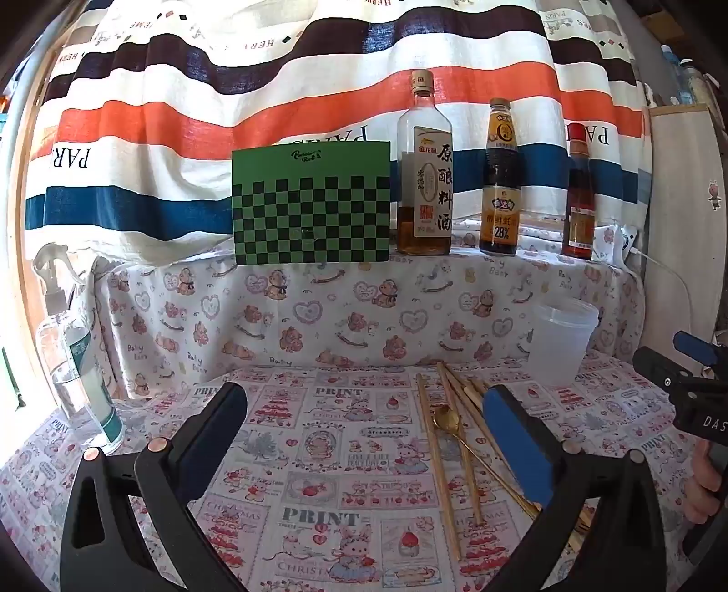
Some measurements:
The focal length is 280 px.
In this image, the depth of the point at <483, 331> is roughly 35.8 cm.
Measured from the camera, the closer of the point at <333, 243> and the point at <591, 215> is the point at <333, 243>.
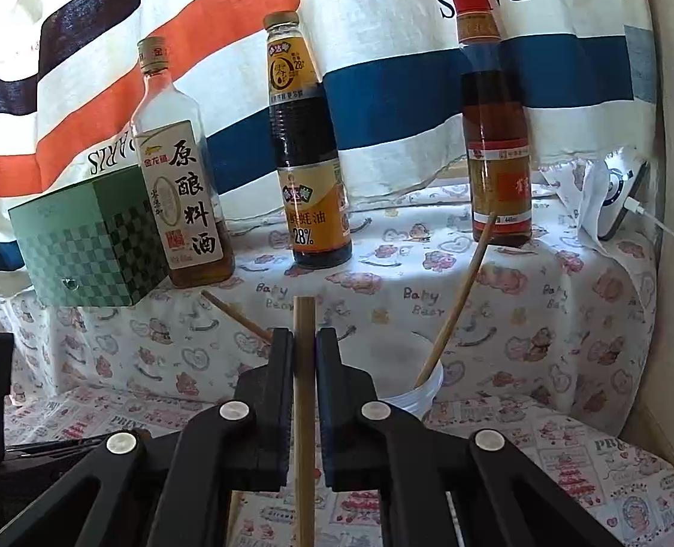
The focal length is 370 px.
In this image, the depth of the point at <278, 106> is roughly 29.8 cm.
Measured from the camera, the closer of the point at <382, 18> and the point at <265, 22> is the point at <382, 18>.
